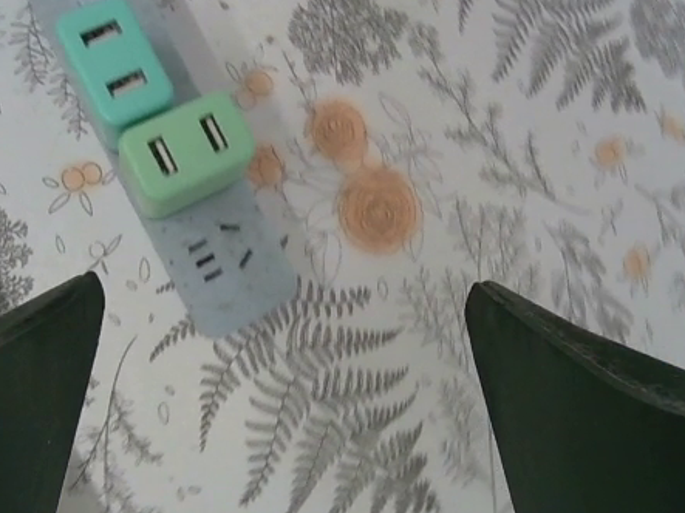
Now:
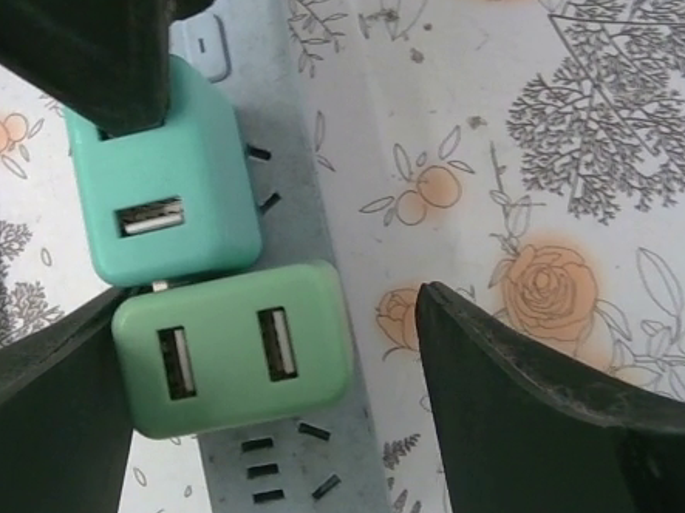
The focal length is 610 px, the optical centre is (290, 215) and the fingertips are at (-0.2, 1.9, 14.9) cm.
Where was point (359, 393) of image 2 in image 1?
[250, 197]
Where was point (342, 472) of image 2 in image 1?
[253, 246]
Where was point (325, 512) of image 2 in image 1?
[249, 273]
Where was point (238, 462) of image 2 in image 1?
[189, 260]
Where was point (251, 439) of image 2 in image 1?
[193, 243]
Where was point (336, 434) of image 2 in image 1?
[243, 225]
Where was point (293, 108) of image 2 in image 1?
[167, 39]
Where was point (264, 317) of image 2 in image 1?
[203, 123]
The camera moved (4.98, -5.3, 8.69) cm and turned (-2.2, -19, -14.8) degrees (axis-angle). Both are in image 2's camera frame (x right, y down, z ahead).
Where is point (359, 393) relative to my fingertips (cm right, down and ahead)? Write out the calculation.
Same point in image 1: (250, 197)
Lens distortion: small
Corrected for the turn = (250, 197) rotated by (2.2, 19, 14.8) degrees = (464, 189)
Shift in y = 189 - 393 = -204 px
Pixels from centre = 189 - 215 = -26 px
Depth = (focal length * move down - pixels from centre * move ahead) / shift = (610 * (-5.3) - (-26) * 8.69) / (-204) = (-3233 - (-225.94)) / (-204) = -3007.06 / (-204) = 14.7 cm
Right of the camera = (x - centre x) * depth / focal length = (359 - 290) * 14.7 / 610 = 1.7 cm
Down from the camera = (y - centre y) * depth / focal length = (393 - 215) * 14.7 / 610 = 4.3 cm
Offset = (right, down, depth) - fingertips = (1.7, 4.3, 14.7) - (-0.2, 1.9, 14.9) = (1.9, 2.4, -0.2) cm
Would the fingertips close on that exact spot? maybe
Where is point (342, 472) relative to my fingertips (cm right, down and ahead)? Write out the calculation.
Same point in image 1: (253, 246)
Lens distortion: small
Corrected for the turn = (253, 246) rotated by (2.2, 19, 14.8) degrees = (453, 239)
Shift in y = 239 - 472 = -233 px
Pixels from centre = 239 - 215 = 24 px
Depth = (focal length * move down - pixels from centre * move ahead) / shift = (610 * (-5.3) - 24 * 8.69) / (-233) = (-3233 - 208.56) / (-233) = -3441.56 / (-233) = 14.8 cm
Right of the camera = (x - centre x) * depth / focal length = (342 - 290) * 14.8 / 610 = 1.3 cm
Down from the camera = (y - centre y) * depth / focal length = (472 - 215) * 14.8 / 610 = 6.2 cm
Offset = (right, down, depth) - fingertips = (1.3, 6.2, 14.8) - (-0.2, 1.9, 14.9) = (1.5, 4.3, -0.1) cm
Would the fingertips close on that exact spot? no
